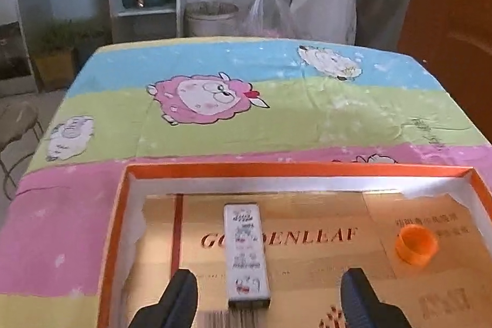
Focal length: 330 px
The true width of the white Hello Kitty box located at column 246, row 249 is 2.5 centimetres.
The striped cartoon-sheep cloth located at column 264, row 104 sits 35.1 centimetres from the camera.
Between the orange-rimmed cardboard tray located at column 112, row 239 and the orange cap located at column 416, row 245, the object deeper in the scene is the orange cap.
